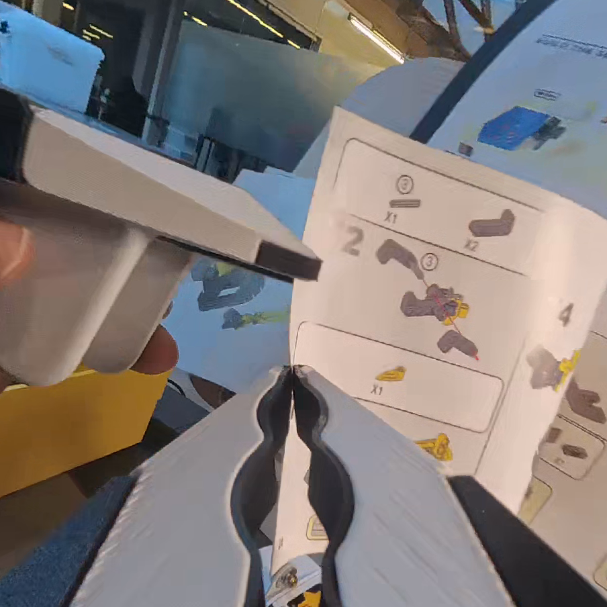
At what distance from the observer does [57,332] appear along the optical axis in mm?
129

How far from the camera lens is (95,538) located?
0.076m

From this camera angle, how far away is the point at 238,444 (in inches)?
3.92

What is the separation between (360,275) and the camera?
0.506 feet

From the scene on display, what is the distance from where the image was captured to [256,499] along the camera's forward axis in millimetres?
95

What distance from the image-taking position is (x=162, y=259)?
16.3 centimetres
